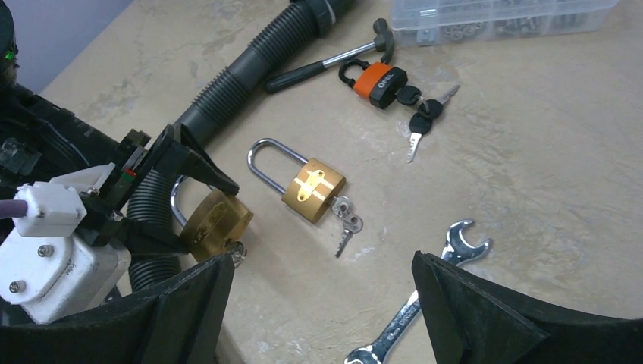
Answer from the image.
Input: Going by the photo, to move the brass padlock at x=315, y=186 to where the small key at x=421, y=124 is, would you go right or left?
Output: right
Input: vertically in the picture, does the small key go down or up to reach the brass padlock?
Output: down
